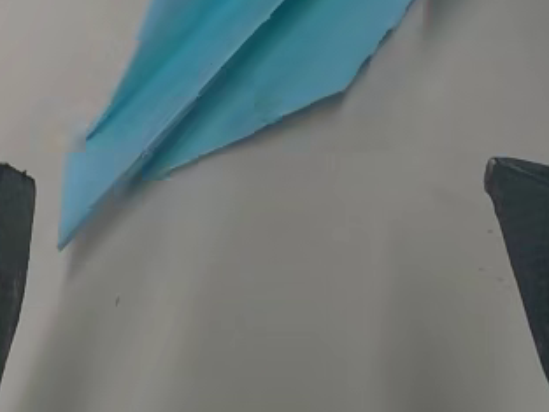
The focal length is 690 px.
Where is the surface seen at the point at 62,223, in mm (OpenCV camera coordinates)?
(-56, 5, 180)

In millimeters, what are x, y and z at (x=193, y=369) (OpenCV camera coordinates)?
(-19, 37, 164)

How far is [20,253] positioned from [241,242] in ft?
0.293

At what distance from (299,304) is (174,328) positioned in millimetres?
30

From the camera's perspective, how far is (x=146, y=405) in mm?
160

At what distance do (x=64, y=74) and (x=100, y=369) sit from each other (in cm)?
8.9

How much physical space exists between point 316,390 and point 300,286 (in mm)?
24

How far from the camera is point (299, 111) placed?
0.631ft

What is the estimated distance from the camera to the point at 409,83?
19.4cm

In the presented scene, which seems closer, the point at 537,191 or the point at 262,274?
the point at 537,191

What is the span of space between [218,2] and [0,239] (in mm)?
143

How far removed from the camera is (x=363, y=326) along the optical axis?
0.164 meters

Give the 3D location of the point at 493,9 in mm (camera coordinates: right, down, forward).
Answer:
(63, -57, 202)

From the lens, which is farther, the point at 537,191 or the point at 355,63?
the point at 355,63

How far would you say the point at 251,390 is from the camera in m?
0.161

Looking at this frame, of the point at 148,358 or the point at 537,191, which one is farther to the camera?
the point at 148,358

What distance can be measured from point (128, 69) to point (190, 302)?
0.073 metres

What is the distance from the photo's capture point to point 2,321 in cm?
8.4

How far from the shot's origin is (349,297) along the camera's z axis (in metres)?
0.168

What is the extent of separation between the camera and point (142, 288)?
17.3 cm

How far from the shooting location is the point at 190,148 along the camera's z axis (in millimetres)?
188
